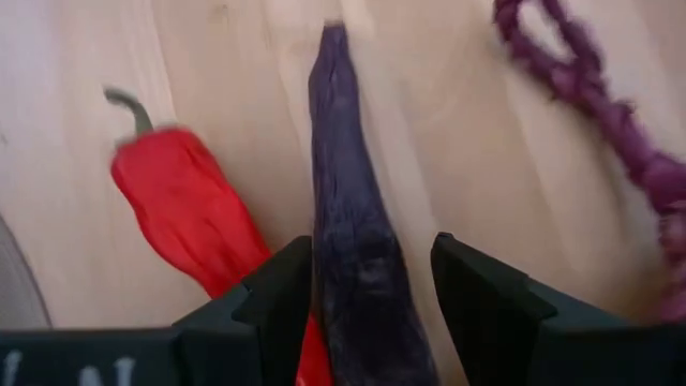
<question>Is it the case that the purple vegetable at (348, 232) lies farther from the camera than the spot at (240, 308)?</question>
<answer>Yes</answer>
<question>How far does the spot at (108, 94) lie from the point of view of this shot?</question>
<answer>About 5.8 inches</answer>
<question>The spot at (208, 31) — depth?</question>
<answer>About 5.9 inches</answer>
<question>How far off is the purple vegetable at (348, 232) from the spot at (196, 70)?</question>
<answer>About 3.9 inches</answer>
